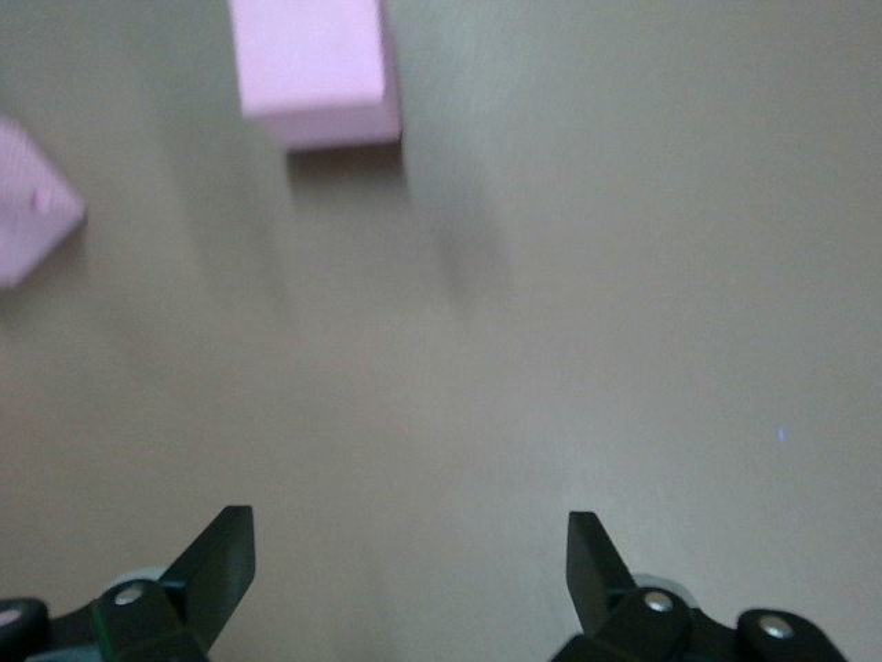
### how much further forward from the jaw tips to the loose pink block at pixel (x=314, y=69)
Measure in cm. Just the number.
7.8

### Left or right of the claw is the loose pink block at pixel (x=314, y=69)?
left

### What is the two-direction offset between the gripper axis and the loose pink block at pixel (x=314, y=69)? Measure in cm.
4.6 to the left, 17.0 up

